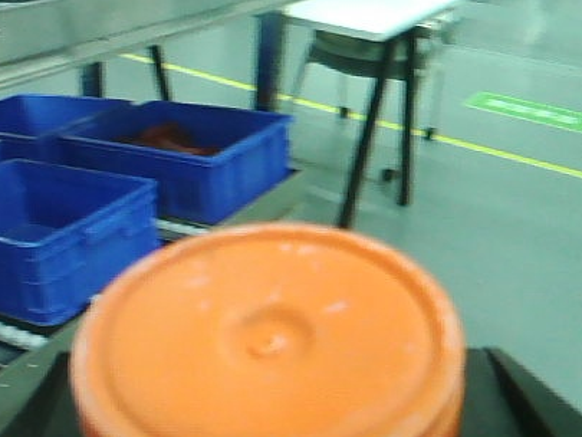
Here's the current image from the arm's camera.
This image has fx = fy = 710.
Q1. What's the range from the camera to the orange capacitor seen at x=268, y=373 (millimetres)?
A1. 85 millimetres

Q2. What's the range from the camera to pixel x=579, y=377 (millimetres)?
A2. 2166 millimetres

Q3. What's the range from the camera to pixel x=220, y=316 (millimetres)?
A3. 92 millimetres

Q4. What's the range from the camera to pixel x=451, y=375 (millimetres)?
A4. 83 millimetres

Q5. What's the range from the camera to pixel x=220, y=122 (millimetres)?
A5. 1718 millimetres

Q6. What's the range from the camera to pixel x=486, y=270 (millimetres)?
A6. 2652 millimetres

